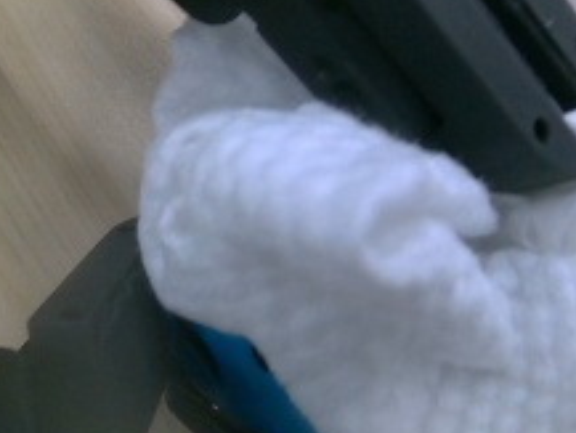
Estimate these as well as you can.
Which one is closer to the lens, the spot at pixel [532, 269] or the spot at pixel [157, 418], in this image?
spot at pixel [532, 269]
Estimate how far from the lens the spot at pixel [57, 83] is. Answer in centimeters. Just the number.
13.9
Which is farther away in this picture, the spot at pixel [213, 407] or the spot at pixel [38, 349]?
spot at pixel [213, 407]
